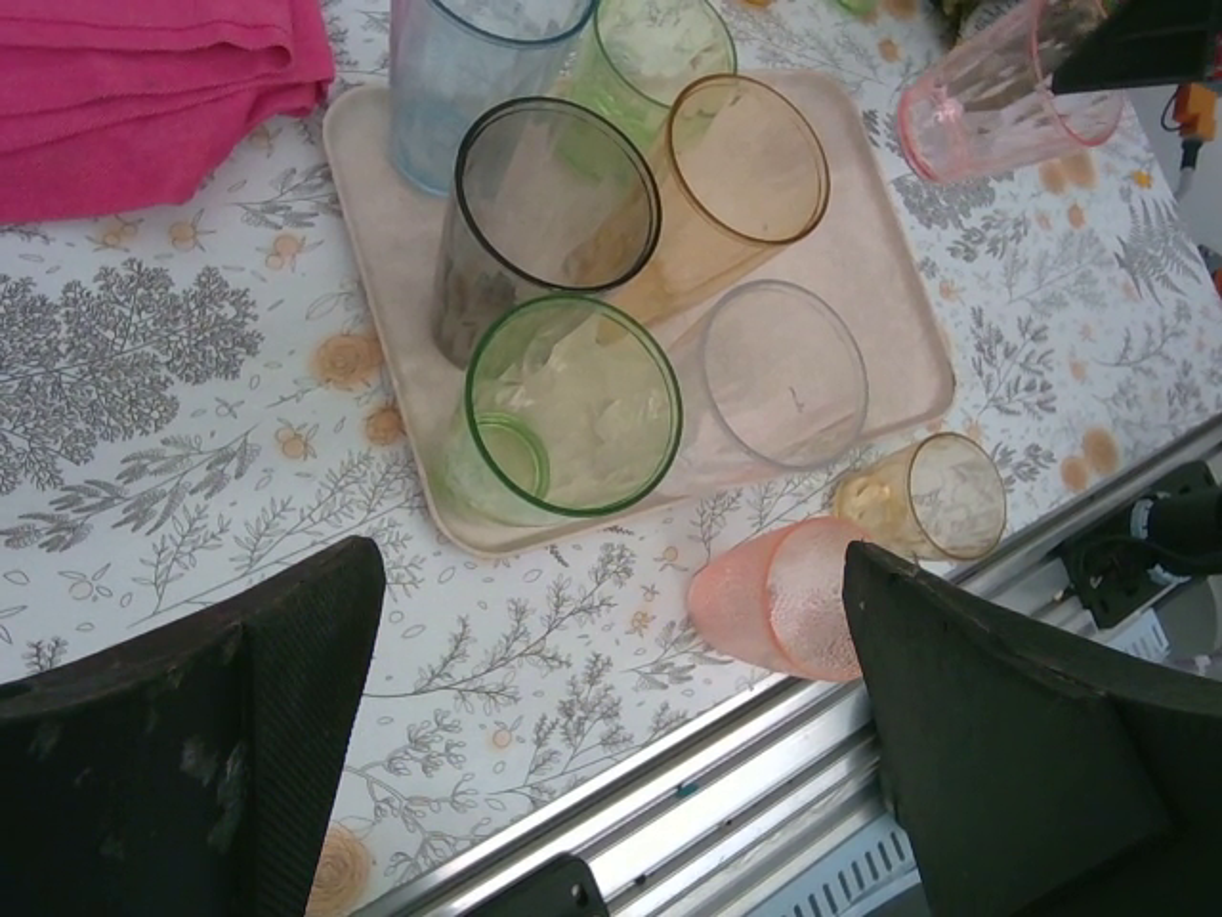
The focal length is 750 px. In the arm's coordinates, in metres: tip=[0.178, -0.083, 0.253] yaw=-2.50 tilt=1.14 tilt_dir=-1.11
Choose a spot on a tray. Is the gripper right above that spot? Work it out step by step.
Tray: at (392, 218)
Spot straight below the gripper: (434, 606)
Offset right in the image ≈ -0.036 m
Offset up in the image ≈ 0.206 m
Image right, in the arm's axes = (cos(yaw), sin(yaw)) = (cos(-2.50), sin(-2.50)) = (-0.801, -0.598)
Image up, in the arm's axes = (-sin(yaw), cos(yaw)) = (0.598, -0.801)
Move = offset right × image right + offset up × image up = -0.036 × (-0.801, -0.598) + 0.206 × (0.598, -0.801) = (0.152, -0.143) m
New position = tip + move = (0.178, -0.083) + (0.152, -0.143) = (0.330, -0.226) m
Distance to move = √(0.152² + (-0.143)²) = 0.209 m
Lined up (within 0.02 m)? 0.209 ≥ 0.02, so no
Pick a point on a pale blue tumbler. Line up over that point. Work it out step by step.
Pale blue tumbler: at (468, 56)
Spot straight below the gripper: (434, 606)
Offset right in the image ≈ -0.017 m (as if seen from straight overhead; perspective puts the point's pixel right of the landing spot)
Offset up in the image ≈ 0.213 m
Image right, in the arm's axes = (cos(yaw), sin(yaw)) = (cos(-2.50), sin(-2.50)) = (-0.801, -0.598)
Image up, in the arm's axes = (-sin(yaw), cos(yaw)) = (0.598, -0.801)
Move = offset right × image right + offset up × image up = -0.017 × (-0.801, -0.598) + 0.213 × (0.598, -0.801) = (0.141, -0.160) m
New position = tip + move = (0.178, -0.083) + (0.141, -0.160) = (0.319, -0.243) m
Distance to move = √(0.141² + (-0.160)²) = 0.213 m
Lined up before the move (within 0.02 m)? 0.213 ≥ 0.02, so no
